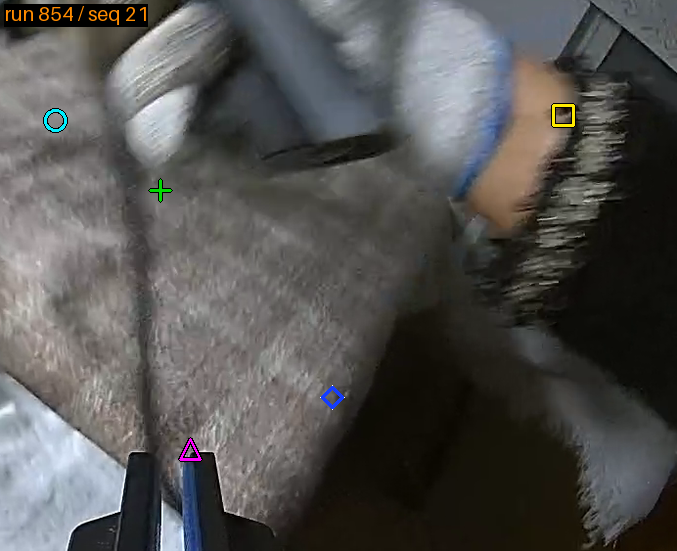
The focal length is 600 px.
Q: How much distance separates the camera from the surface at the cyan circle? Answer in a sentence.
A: Looking through the camera, the surface at the cyan circle is about 11.8 inches away.
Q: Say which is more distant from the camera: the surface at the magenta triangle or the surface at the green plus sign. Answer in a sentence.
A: Between the surface at the magenta triangle and the surface at the green plus sign, the more distant from the lens is the surface at the green plus sign.
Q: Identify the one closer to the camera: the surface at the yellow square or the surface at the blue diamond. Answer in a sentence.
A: In this photo, of the surface at the yellow square and the surface at the blue diamond, the one closer to the camera is the surface at the yellow square.
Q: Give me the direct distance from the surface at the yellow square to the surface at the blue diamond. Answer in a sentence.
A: Measured in 3D, the distance from the surface at the yellow square to the surface at the blue diamond is 5.8 inches.
